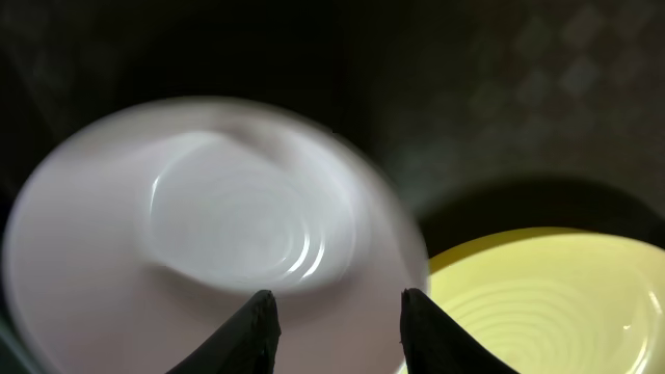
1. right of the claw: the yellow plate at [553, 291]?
Yes.
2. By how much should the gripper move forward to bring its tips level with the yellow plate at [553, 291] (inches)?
2.0 in.
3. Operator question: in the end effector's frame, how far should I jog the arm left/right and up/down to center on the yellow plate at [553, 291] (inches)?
Right by 4.1 in, down by 1.7 in.
